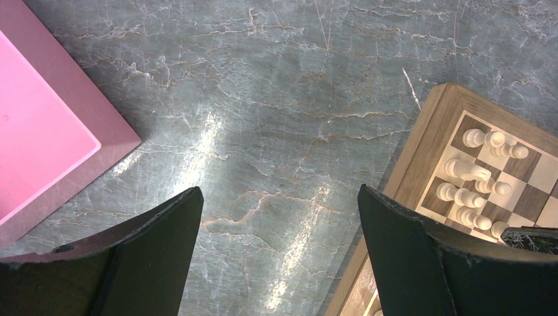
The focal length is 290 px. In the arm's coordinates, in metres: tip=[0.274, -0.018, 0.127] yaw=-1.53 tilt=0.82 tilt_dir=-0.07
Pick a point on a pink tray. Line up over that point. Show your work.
Pink tray: at (66, 135)
Spot straight below the gripper: (266, 169)
Error right in the image ≈ -0.171 m
Error up in the image ≈ 0.032 m
Image right, in the arm's axes = (cos(yaw), sin(yaw)) = (cos(-1.53), sin(-1.53)) = (0.041, -0.999)
Image up, in the arm's axes = (-sin(yaw), cos(yaw)) = (0.999, 0.041)
Move = error right * image right + error up * image up = -0.171 * (0.041, -0.999) + 0.032 * (0.999, 0.041) = (0.025, 0.172) m
New position = tip + move = (0.274, -0.018) + (0.025, 0.172) = (0.299, 0.154) m
Length of the move = sqrt(0.025^2 + 0.172^2) = 0.174 m
Lined up before moving (within 0.02 m)? 0.174 >= 0.02, so no
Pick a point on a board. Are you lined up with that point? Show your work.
Board: at (458, 111)
Spot straight below the gripper: (266, 169)
Error right in the image ≈ 0.170 m
Error up in the image ≈ 0.054 m
Image right, in the arm's axes = (cos(yaw), sin(yaw)) = (cos(-1.53), sin(-1.53)) = (0.041, -0.999)
Image up, in the arm's axes = (-sin(yaw), cos(yaw)) = (0.999, 0.041)
Move = error right * image right + error up * image up = 0.170 * (0.041, -0.999) + 0.054 * (0.999, 0.041) = (0.061, -0.168) m
New position = tip + move = (0.274, -0.018) + (0.061, -0.168) = (0.335, -0.186) m
Length of the move = sqrt(0.061^2 + (-0.168)^2) = 0.179 m
Lined up (within 0.02 m)? 0.179 >= 0.02, so no
